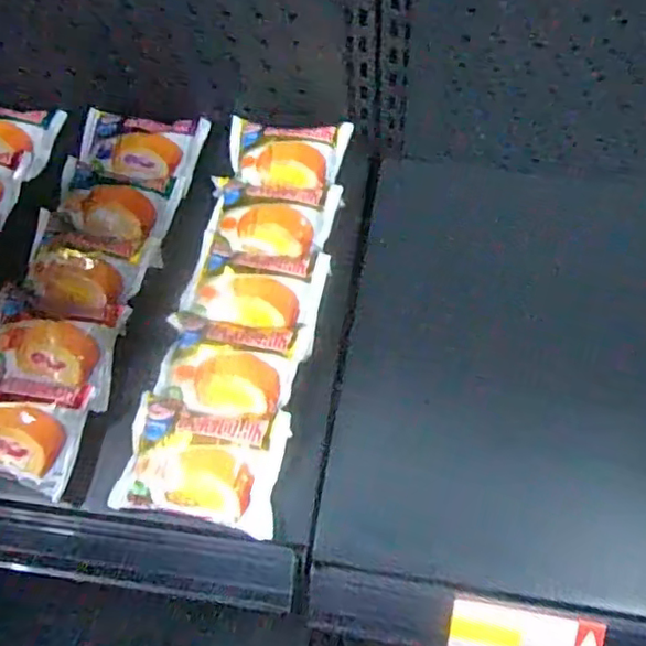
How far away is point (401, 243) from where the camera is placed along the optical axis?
0.531 m

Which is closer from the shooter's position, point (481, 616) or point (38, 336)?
point (481, 616)

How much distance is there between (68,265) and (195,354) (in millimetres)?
123

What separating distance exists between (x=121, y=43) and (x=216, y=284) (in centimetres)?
23.2

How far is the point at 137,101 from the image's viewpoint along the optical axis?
1.922 ft

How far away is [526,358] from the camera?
509 millimetres

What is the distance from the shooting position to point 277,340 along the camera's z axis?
1.559ft

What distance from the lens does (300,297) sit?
499mm

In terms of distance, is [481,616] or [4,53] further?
[4,53]

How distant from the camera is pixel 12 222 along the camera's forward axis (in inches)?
21.17

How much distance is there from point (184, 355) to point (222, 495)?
0.102 metres

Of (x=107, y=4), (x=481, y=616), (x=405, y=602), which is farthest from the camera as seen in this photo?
(x=107, y=4)

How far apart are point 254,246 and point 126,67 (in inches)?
7.97

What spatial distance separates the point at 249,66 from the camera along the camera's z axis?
559 millimetres

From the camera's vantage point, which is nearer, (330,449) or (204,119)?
(330,449)

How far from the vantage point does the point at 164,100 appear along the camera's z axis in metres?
0.583

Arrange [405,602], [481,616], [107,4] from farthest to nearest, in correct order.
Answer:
[107,4] > [405,602] > [481,616]

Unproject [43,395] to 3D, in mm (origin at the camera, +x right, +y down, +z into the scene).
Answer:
(-192, 49, 473)

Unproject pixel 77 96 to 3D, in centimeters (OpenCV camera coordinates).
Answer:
(-21.5, -20.0, 58.7)

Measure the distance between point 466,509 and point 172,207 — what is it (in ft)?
1.066

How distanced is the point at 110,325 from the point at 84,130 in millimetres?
205

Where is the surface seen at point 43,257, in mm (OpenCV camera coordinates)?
(-211, -50, 513)

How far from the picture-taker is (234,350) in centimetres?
46.6
